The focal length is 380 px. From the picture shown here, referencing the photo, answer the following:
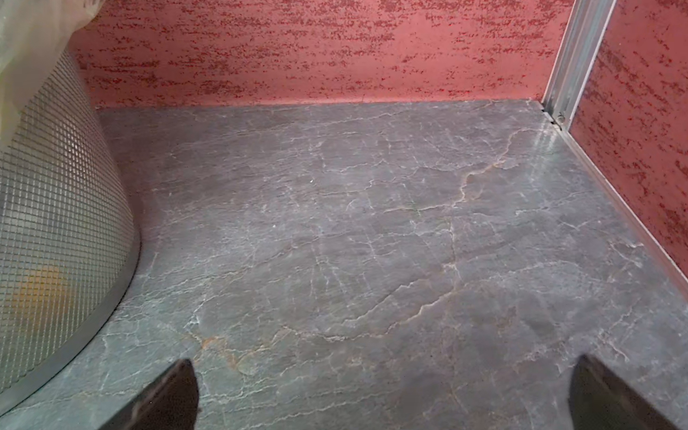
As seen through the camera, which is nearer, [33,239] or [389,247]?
[33,239]

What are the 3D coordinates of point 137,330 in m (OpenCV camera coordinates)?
(-0.139, 0.071, 0.287)

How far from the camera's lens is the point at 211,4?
0.423 metres

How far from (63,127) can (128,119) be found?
0.855 ft

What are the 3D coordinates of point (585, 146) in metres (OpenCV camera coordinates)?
(0.329, -0.088, 0.484)

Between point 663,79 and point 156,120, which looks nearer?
point 663,79

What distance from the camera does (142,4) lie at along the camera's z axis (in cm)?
42.4

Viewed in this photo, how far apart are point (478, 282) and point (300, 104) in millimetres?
319

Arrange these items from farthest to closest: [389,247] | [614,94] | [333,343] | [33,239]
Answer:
1. [614,94]
2. [389,247]
3. [333,343]
4. [33,239]

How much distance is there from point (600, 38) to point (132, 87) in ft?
1.940

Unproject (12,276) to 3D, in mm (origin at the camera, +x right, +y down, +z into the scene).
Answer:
(-174, 29, 225)

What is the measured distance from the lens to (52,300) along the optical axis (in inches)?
9.85

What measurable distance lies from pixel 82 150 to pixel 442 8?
0.387 metres

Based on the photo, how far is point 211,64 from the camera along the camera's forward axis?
0.474 m

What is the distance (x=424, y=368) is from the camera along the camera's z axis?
260 mm

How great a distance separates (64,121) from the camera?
227 millimetres

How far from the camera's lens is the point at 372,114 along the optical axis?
464 millimetres

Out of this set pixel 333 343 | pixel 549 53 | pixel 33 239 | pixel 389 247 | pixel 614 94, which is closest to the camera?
pixel 33 239

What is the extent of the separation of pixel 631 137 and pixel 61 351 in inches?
21.41

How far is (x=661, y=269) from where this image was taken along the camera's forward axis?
0.299m

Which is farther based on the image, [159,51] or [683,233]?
[159,51]

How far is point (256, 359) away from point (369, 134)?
0.255m

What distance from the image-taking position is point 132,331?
28.7 centimetres
